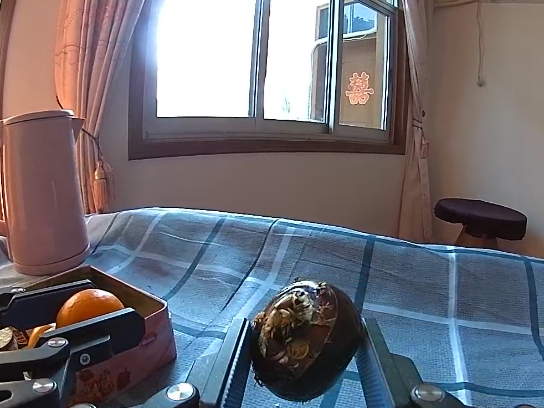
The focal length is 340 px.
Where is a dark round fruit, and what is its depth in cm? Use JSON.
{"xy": [307, 333], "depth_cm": 10.2}
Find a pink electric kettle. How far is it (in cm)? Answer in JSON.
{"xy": [42, 225], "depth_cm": 38.2}
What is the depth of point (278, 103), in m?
1.640
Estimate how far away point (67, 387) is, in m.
0.087
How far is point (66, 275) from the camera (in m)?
0.297
